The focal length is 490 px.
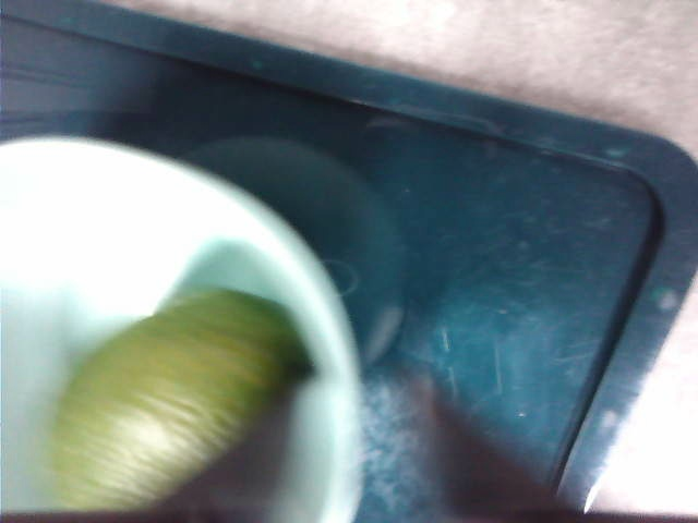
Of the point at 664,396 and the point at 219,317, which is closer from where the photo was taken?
the point at 219,317

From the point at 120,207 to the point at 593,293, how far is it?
0.433 ft

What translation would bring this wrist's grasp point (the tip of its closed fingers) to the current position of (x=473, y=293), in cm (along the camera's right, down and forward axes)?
(3.4, -2.0, 2.5)

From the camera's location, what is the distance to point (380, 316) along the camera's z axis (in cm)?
15.5

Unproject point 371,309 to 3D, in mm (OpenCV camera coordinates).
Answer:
(4, 16, 155)

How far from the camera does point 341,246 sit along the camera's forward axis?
0.495ft

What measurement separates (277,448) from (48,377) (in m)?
0.099

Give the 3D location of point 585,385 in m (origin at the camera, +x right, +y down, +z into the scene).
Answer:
(0.068, 0.038, 0.148)

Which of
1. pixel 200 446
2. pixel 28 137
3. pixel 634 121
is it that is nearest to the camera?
pixel 200 446

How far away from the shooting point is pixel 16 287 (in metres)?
0.130

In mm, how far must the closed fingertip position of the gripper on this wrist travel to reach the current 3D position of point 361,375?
39

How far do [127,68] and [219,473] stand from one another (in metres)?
0.125

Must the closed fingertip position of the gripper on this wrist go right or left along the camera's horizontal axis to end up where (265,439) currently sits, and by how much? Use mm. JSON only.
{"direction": "left", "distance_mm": 17}

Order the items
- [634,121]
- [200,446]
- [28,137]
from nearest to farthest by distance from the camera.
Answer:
[200,446] → [634,121] → [28,137]

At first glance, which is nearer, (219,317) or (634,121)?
(219,317)

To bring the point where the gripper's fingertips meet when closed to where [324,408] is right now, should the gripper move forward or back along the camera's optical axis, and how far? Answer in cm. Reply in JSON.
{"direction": "back", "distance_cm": 1.8}

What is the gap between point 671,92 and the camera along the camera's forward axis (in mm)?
130

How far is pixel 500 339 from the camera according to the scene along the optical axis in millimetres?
150

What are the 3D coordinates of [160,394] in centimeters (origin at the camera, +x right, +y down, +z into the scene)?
(-3.7, 2.5, 9.3)

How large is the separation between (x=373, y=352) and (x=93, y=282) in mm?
86

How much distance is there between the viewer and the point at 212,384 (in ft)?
0.310

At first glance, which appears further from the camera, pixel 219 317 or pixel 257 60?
pixel 257 60

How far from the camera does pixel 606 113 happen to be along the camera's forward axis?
0.434 feet

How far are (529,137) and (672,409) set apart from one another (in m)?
0.095

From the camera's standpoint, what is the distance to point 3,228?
0.399 ft

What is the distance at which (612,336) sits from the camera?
14.3 centimetres

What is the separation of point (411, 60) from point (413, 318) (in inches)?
2.98
